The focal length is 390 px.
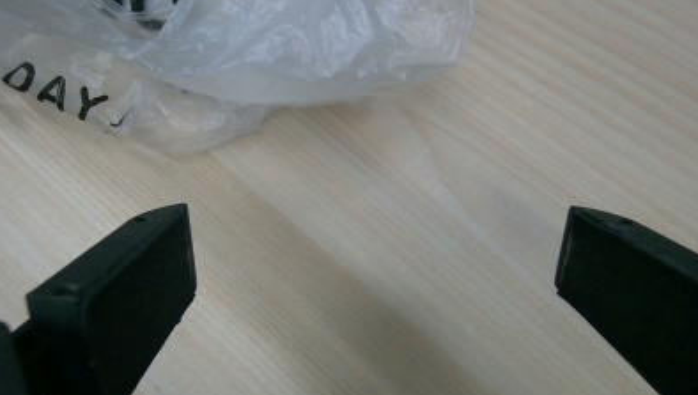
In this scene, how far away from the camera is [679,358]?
67mm

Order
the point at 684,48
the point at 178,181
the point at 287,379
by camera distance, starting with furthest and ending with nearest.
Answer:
the point at 684,48 → the point at 178,181 → the point at 287,379

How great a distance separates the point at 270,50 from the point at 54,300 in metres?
0.110

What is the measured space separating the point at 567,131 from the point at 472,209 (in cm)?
5.8

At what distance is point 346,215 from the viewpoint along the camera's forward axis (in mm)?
158

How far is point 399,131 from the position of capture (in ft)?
0.554

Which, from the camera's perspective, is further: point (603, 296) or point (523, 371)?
point (523, 371)

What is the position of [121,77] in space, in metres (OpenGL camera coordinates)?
(-0.101, 0.053, -0.167)

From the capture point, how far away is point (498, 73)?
0.585ft

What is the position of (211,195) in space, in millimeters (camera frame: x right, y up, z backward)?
(-57, 1, -159)

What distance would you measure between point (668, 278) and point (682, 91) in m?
0.159

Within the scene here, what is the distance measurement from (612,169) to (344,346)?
135mm

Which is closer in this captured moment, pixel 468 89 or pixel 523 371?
pixel 523 371

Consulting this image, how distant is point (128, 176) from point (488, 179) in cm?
15.2

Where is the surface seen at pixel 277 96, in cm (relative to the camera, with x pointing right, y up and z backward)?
(-2.7, 3.8, -14.3)

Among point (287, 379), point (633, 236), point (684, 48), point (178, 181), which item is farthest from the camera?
point (684, 48)

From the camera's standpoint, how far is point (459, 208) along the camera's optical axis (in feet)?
0.523

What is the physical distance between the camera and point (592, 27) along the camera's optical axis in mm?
186

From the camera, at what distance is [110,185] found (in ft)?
0.522

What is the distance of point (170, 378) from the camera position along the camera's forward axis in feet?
0.455

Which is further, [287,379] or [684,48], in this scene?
[684,48]

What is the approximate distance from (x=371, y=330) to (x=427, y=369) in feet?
0.081

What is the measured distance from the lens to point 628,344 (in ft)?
0.253
